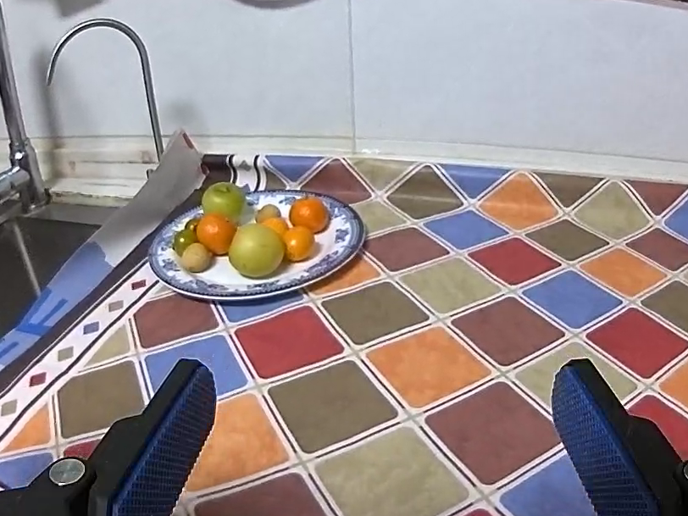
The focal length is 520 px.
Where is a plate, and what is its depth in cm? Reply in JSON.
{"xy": [341, 242], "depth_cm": 50.7}
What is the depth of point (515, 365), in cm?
36.3
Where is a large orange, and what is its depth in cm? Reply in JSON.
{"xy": [213, 227], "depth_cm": 48.9}
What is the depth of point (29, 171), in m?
0.644
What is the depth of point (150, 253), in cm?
48.8
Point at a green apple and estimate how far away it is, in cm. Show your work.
Position in the image: (256, 250)
Edge pixels: (244, 275), (268, 227)
Size in the image = sqrt((268 - 244)^2 + (275 - 227)^2) = 54 px
Physical size: about 4.8 cm
Distance = focal length * physical size / size in the image = 520 * 4.8 / 54 = 46.2 cm
